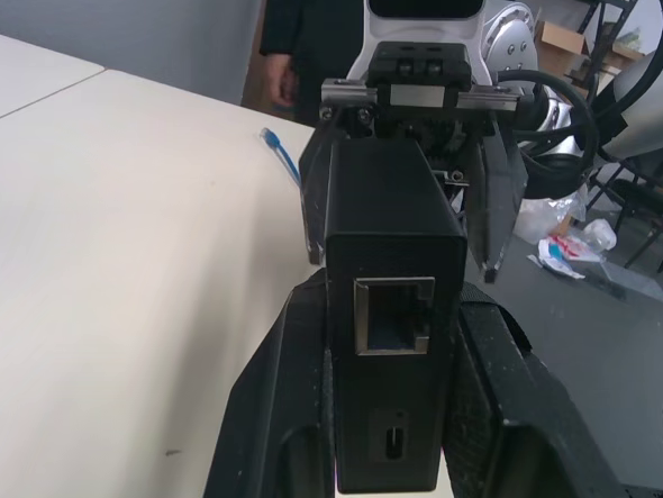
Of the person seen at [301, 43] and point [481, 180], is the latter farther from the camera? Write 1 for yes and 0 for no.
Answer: 0
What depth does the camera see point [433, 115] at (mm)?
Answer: That's 148mm.
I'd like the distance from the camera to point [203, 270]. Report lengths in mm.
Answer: It's about 296mm away.
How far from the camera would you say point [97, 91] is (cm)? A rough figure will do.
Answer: Its depth is about 50cm.
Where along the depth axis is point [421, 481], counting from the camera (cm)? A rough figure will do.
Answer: It's 8cm away.
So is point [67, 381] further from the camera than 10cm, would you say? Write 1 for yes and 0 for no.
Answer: 1
